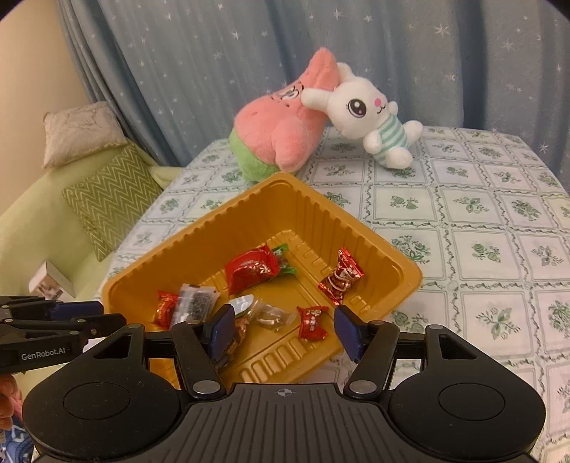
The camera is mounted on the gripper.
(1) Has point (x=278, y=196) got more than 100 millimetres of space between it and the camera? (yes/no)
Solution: Yes.
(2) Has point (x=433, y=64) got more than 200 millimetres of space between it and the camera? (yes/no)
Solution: Yes.
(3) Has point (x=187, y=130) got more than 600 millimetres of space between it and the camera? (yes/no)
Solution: Yes.
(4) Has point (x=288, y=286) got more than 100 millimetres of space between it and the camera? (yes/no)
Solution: Yes.
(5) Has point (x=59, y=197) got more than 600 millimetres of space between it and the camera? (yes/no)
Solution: Yes.
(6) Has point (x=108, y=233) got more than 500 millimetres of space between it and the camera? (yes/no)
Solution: Yes.
